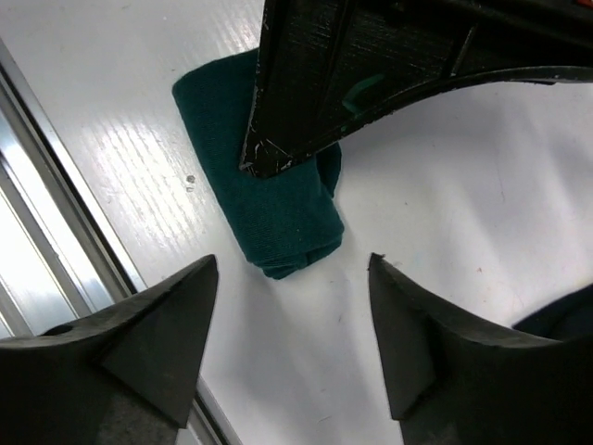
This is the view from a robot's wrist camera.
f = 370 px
[request] I want to know the distance between the gripper fingertips and the dark green sock. I need it in cm. No need to be exact. Just the number.
[reply] 2
